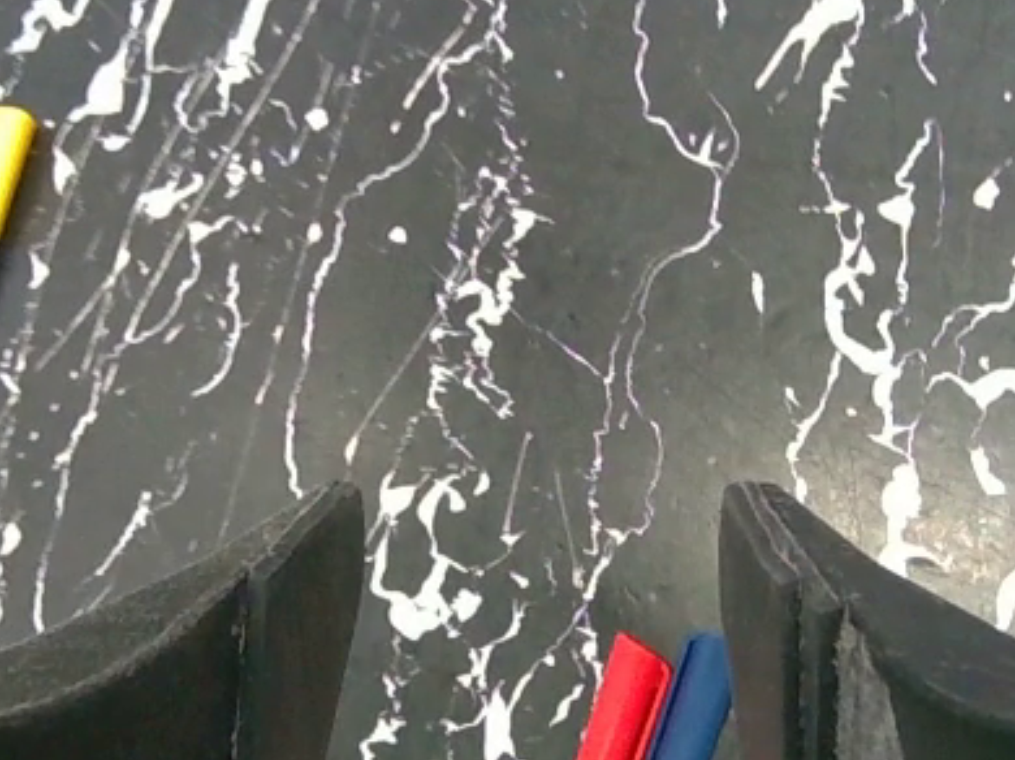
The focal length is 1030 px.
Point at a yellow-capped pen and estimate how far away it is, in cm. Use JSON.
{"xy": [6, 139], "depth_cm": 32.1}
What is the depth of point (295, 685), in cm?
10.9
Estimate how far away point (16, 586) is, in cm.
29.5
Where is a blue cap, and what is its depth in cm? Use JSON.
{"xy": [701, 698], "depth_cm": 23.0}
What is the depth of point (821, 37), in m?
0.27
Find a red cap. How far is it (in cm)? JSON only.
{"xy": [636, 675], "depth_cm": 23.4}
